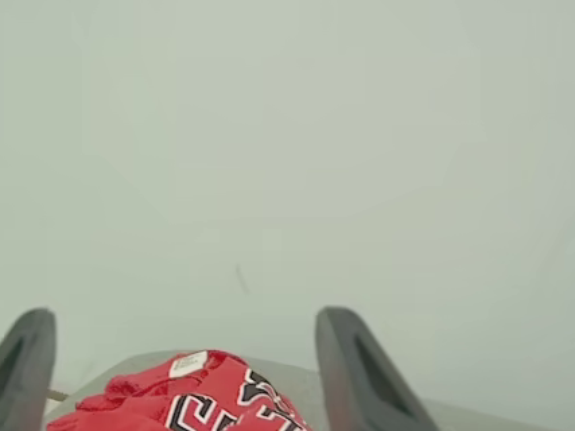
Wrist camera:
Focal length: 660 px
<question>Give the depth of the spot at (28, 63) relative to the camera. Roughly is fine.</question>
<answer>roughly 73 cm</answer>
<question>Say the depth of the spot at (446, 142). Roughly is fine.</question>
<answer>roughly 65 cm</answer>
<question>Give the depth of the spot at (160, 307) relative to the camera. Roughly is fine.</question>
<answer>roughly 74 cm</answer>
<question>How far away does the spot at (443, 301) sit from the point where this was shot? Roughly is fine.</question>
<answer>roughly 67 cm</answer>
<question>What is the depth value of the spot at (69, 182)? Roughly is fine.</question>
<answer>roughly 74 cm</answer>
